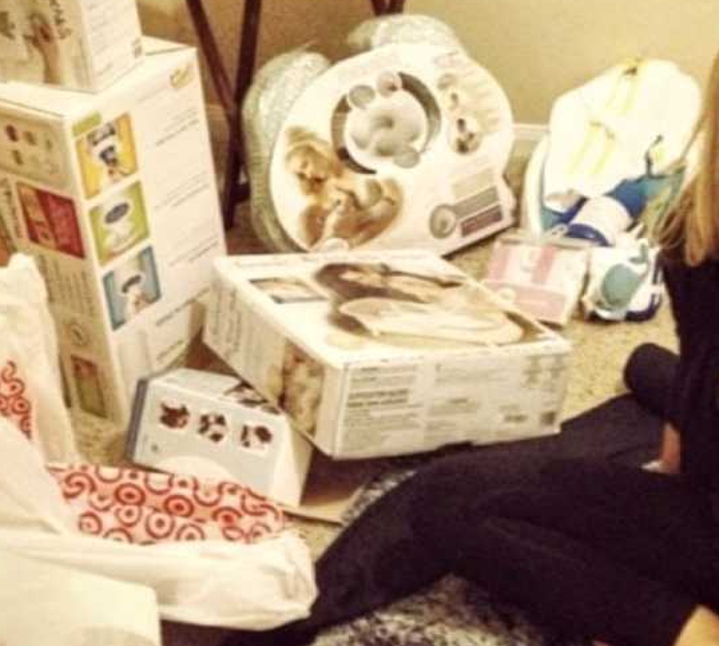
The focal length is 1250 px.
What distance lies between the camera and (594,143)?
206 centimetres

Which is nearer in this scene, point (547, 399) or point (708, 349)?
point (708, 349)

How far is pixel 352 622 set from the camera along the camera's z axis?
1.41 m

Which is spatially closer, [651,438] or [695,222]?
[695,222]

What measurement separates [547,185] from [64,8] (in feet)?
2.74

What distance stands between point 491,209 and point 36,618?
3.76 ft

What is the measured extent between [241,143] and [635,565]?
3.58 feet

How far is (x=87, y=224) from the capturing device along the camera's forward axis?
1.62 m

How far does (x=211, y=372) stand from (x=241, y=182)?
59 cm

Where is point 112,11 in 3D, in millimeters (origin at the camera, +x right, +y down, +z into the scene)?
(-324, -410, 1642)

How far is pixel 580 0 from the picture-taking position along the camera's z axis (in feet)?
7.30

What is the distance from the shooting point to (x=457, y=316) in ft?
5.35

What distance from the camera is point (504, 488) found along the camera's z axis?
4.47 feet

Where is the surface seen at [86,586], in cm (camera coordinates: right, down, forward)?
(-26, 25, 123)

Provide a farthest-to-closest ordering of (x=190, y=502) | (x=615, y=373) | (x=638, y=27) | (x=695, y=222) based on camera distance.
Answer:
(x=638, y=27) → (x=615, y=373) → (x=190, y=502) → (x=695, y=222)

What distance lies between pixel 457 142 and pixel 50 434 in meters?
0.82

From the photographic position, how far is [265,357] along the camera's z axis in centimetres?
161

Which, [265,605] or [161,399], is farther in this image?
[161,399]

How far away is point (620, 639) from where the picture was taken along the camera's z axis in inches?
48.6

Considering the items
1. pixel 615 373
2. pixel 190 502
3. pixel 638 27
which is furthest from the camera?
pixel 638 27

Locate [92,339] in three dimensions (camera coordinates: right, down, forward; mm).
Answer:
(-361, 21, 1725)

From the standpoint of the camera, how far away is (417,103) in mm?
1983

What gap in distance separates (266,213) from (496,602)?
2.57 feet
